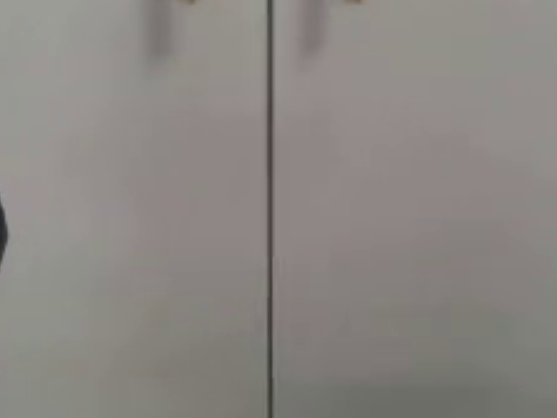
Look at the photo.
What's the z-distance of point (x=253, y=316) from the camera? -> That's 579 millimeters.
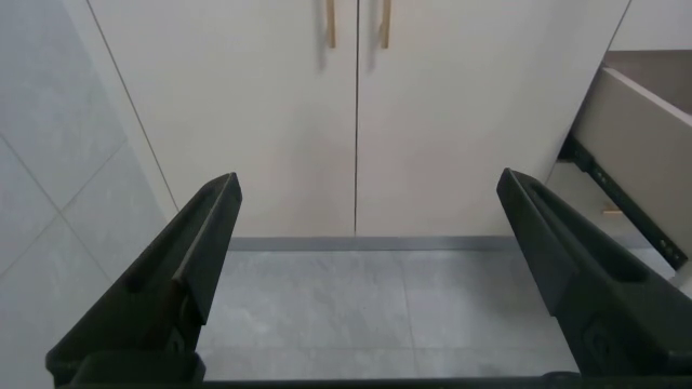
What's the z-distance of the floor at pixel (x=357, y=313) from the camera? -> That's 837 millimeters.
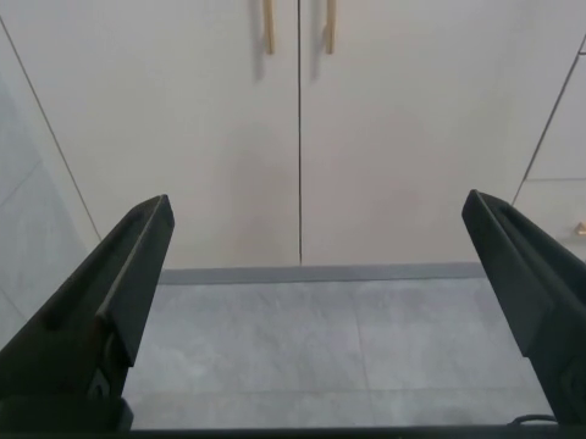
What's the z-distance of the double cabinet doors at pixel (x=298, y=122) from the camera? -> That's 633 millimeters.
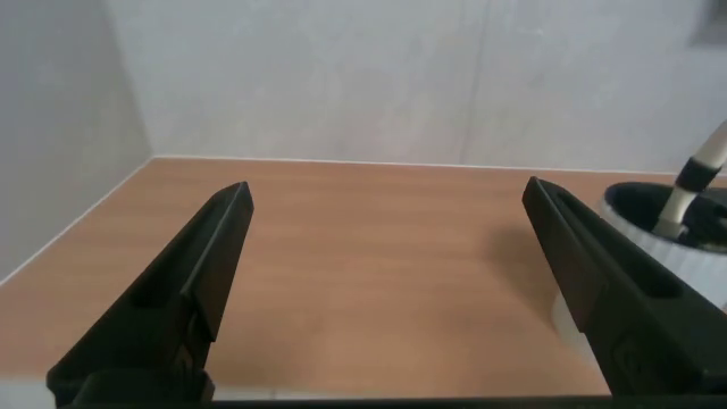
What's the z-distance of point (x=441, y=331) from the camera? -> That's 498 millimeters.
